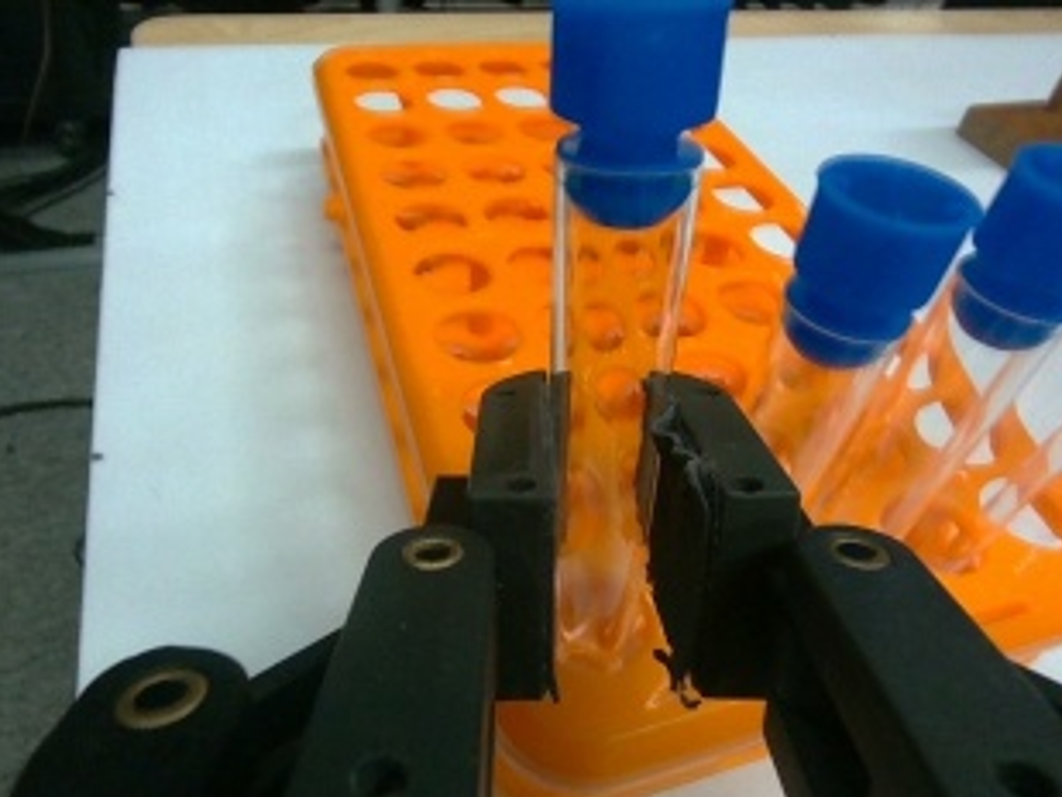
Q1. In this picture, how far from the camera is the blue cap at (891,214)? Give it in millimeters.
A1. Depth: 78 mm.

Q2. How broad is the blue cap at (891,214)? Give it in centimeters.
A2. Best guess: 1.5 cm.

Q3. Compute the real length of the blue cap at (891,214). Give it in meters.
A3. I make the blue cap at (891,214) about 0.023 m.

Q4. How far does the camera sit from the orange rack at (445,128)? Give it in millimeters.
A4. About 222 mm from the camera.

